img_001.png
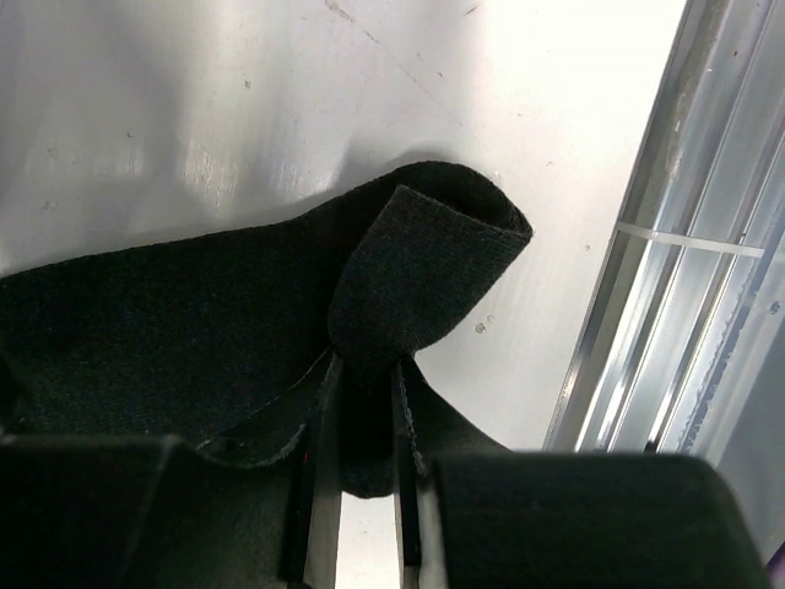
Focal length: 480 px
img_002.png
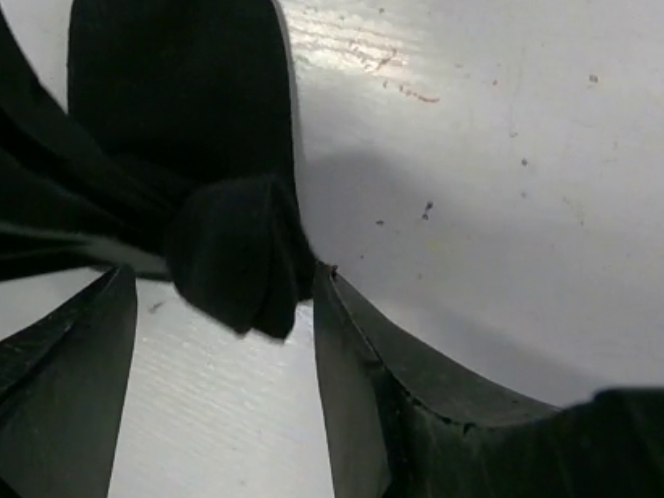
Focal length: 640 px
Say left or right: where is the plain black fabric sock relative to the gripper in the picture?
left
